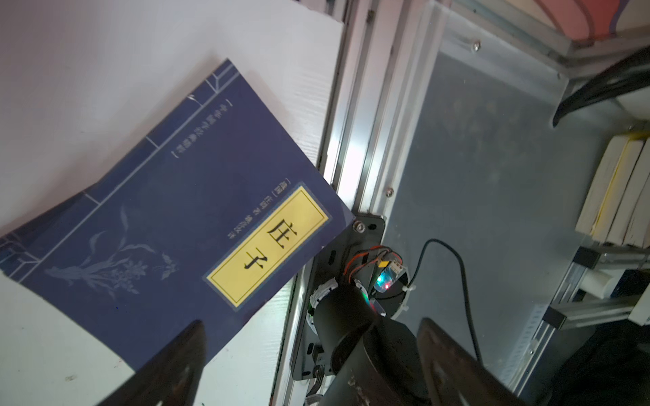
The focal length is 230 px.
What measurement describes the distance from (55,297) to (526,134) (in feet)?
1.567

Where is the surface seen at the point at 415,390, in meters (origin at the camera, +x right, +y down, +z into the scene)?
(0.068, 0.117, 0.150)

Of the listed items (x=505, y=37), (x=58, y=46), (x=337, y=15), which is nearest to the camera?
(x=58, y=46)

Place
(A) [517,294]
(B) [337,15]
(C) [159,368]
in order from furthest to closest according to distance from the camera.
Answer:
1. (A) [517,294]
2. (B) [337,15]
3. (C) [159,368]

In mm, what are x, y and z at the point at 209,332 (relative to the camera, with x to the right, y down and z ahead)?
(-80, 93, 174)

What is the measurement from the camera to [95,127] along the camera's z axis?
0.158 m

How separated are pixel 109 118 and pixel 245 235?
0.121 m

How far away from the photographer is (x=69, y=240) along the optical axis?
0.149m

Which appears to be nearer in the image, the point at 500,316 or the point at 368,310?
the point at 368,310

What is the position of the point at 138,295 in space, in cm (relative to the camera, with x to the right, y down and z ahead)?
(-12.4, 6.2, 16.1)

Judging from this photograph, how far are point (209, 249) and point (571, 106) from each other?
0.418m

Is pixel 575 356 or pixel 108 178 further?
pixel 575 356

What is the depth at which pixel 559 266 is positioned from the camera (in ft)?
1.321

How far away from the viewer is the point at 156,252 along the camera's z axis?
160mm

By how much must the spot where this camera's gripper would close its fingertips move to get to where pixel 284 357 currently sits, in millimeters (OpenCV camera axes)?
(-36, 120, 174)

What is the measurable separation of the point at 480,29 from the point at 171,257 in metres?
0.335

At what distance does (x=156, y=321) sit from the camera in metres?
0.165

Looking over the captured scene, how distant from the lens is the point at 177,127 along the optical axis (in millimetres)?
152

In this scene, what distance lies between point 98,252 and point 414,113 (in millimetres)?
281

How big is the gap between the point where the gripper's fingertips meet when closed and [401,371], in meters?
0.100

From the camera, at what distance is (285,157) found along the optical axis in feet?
0.547

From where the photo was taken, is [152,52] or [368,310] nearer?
[152,52]

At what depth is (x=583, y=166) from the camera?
340mm

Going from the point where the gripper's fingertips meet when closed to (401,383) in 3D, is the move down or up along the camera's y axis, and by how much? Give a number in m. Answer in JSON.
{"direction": "down", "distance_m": 0.063}

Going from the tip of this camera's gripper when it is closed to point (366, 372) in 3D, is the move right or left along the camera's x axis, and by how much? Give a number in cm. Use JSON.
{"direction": "right", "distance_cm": 3.3}

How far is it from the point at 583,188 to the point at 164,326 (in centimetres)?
57.4

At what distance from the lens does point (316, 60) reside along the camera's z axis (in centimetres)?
19.0
